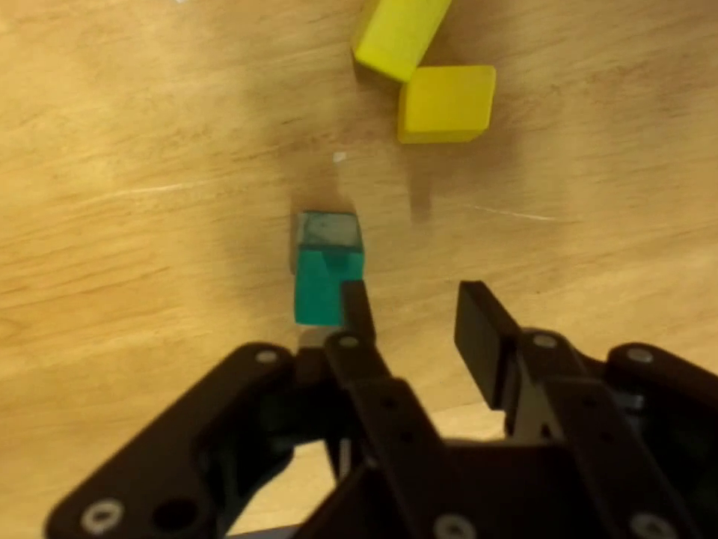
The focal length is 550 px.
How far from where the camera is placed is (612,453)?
8.7 centimetres

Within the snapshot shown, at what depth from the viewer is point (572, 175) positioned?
21.9 centimetres

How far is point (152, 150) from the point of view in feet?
0.657

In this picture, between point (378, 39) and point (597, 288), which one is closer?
point (378, 39)

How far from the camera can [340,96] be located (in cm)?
19.6

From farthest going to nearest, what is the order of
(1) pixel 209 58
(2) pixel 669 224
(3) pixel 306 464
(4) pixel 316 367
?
(3) pixel 306 464 > (2) pixel 669 224 > (1) pixel 209 58 > (4) pixel 316 367

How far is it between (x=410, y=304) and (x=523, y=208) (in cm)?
6.2

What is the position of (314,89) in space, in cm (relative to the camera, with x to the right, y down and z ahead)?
(-1.6, -6.4, 19.4)

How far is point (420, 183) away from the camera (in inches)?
8.50

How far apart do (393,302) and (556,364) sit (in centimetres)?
12.7

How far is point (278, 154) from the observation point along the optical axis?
0.205m

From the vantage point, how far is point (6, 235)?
0.214 m

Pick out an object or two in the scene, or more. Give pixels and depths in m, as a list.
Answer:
- green block [324,263]: 0.184 m
- table [66,247]: 0.219 m

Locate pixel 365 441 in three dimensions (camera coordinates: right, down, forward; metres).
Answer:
(0.001, 0.028, 0.089)

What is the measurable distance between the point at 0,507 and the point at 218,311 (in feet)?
0.639

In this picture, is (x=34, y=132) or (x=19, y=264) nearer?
(x=34, y=132)

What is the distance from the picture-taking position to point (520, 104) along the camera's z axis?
0.203 metres
